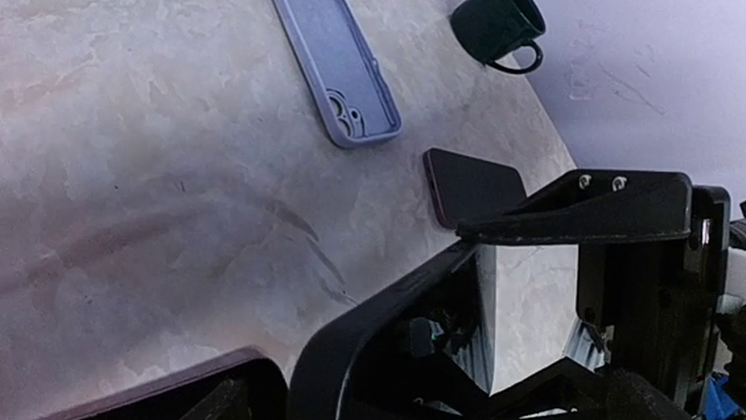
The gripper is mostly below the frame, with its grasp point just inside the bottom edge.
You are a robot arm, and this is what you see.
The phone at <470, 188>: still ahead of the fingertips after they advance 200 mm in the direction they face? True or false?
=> True.
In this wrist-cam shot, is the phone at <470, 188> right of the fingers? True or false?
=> True.
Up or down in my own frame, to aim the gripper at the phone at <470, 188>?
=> Down.
